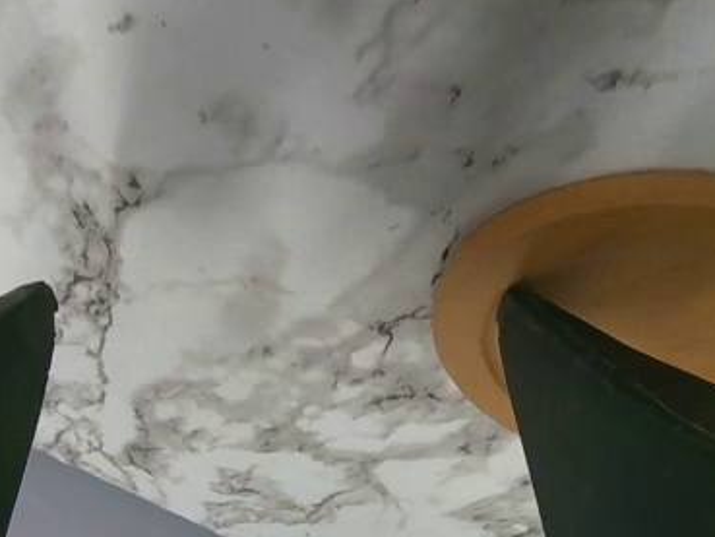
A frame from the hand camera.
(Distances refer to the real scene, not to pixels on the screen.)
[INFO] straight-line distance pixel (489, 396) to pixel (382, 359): 3 centimeters
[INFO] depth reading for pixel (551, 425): 13 centimeters
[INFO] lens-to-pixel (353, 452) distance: 23 centimeters
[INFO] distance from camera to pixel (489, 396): 18 centimeters
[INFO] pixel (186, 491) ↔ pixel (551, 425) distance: 20 centimeters
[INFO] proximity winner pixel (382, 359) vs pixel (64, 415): pixel (382, 359)
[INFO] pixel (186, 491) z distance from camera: 29 centimeters
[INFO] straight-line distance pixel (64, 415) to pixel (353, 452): 11 centimeters
